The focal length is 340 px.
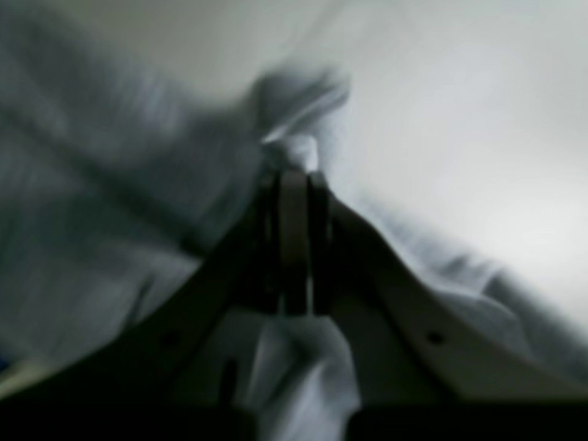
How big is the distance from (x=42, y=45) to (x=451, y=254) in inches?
11.61

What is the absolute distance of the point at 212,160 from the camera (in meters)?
0.218

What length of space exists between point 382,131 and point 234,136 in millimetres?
97

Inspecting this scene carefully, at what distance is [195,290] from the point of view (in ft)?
0.233

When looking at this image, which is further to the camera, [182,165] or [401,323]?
[182,165]

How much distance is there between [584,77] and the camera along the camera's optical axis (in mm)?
231

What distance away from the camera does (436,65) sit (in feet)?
0.745

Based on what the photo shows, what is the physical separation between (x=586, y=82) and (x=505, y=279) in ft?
0.512

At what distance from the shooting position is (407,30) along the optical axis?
22.9 cm

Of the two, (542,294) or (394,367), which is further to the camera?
(542,294)

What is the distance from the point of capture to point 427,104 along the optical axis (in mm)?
223

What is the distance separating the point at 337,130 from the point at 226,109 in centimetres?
7.4

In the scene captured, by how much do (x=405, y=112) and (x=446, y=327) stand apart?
0.632ft

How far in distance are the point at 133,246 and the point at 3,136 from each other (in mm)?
106

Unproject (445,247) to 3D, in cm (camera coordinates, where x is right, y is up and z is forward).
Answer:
(9.8, -1.8, 21.4)

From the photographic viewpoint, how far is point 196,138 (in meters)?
0.221

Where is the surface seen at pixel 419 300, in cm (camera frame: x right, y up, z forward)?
(2.5, -1.6, 6.6)

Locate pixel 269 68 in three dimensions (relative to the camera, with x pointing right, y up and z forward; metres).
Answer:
(-0.016, 0.100, 0.222)

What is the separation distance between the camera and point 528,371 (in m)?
0.050

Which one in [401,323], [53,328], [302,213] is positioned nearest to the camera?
[401,323]

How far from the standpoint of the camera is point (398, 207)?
21.6 centimetres

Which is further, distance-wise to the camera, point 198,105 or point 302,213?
point 198,105

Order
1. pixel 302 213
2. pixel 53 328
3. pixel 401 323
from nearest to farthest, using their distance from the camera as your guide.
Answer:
pixel 401 323 → pixel 302 213 → pixel 53 328
